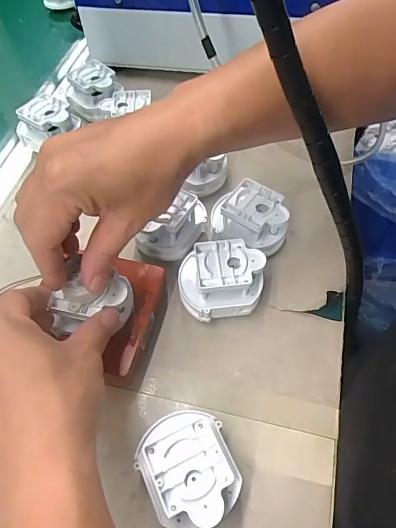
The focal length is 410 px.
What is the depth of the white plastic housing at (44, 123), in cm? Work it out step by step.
Edges: (17, 135), (69, 104)
Physical size ≈ 6.7 cm
Apparent size = sqrt((69 - 17)^2 + (135 - 104)^2) = 61 px
Depth = focal length * physical size / apparent size = 410 * 6.7 / 61 = 45.0 cm
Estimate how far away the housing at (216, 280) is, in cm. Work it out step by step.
Edges: (177, 280), (263, 280)
Physical size ≈ 7.3 cm
Apparent size = 263 - 177 = 86 px
Depth = focal length * physical size / apparent size = 410 * 7.3 / 86 = 34.8 cm
